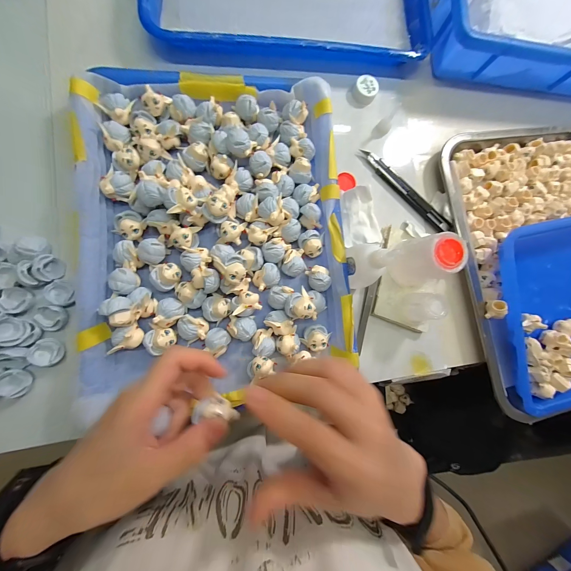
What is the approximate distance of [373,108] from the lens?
1.031 ft

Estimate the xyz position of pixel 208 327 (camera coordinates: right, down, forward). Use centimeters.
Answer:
(-7.6, 4.1, 24.7)

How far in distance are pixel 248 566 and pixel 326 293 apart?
215mm

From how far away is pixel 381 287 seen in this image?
0.939ft

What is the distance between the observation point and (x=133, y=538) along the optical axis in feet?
0.549

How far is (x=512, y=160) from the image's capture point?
0.322m

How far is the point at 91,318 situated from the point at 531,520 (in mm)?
1802

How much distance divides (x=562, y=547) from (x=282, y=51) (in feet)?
6.779

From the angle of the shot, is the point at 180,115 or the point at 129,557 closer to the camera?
the point at 129,557

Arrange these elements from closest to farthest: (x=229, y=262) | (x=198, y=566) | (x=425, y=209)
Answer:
(x=198, y=566) → (x=229, y=262) → (x=425, y=209)

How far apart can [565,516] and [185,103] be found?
84.04 inches

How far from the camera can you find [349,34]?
1.014 feet

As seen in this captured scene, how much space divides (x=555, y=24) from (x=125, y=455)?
737mm

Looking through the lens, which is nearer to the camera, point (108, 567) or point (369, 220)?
point (108, 567)

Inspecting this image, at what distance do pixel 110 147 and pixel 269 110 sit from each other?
0.163 meters

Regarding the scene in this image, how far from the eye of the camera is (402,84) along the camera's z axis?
1.070 ft

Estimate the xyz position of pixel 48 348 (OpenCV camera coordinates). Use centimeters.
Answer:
(-21.5, 5.7, 23.1)

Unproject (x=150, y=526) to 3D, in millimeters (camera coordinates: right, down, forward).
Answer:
(-92, 165, 173)

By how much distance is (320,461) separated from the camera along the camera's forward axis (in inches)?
5.21

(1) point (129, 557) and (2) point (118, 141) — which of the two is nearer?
(1) point (129, 557)

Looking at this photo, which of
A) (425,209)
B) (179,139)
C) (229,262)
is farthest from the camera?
(425,209)

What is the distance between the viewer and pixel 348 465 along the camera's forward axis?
5.21 inches

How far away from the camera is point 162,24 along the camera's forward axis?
0.270m
